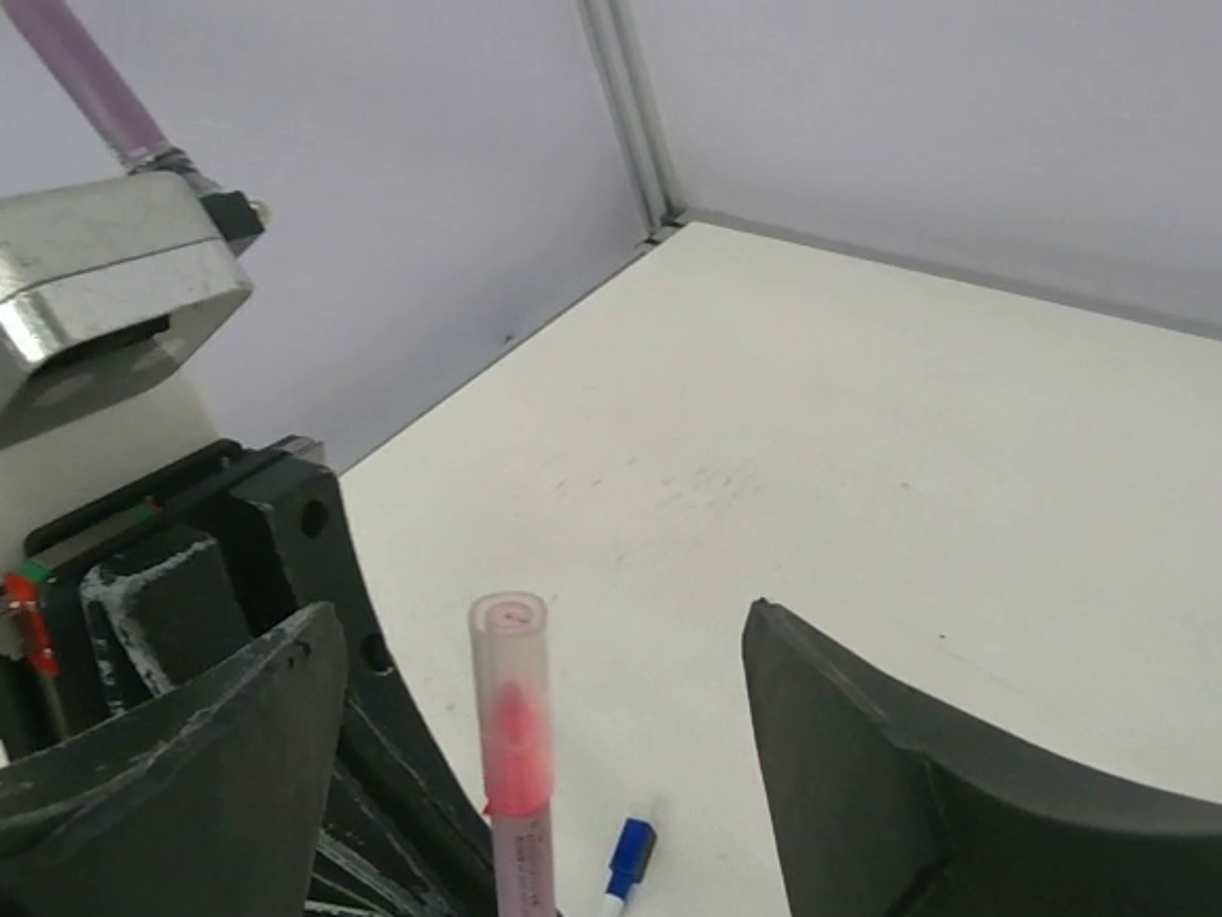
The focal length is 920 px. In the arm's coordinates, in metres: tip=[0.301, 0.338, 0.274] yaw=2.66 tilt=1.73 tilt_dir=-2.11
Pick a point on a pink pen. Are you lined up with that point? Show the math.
Pink pen: at (517, 697)
Going straight down, the gripper lands at: (547, 627)
Offset right in the picture ≈ -0.007 m
Offset up in the picture ≈ -0.008 m
Picture right, in the arm's axes = (cos(yaw), sin(yaw)) = (cos(2.66), sin(2.66)) = (-0.886, 0.463)
Picture up, in the arm's axes = (-sin(yaw), cos(yaw)) = (-0.463, -0.886)
Move = offset right × picture right + offset up × picture up = -0.007 × (-0.886, 0.463) + (-0.008) × (-0.463, -0.886) = (0.010, 0.004) m
Goal = tip + move = (0.301, 0.338) + (0.010, 0.004) = (0.311, 0.342) m
Distance to move = √(0.010² + 0.004²) = 0.011 m
Lined up (within 0.02 m)? 0.011 < 0.02, so yes
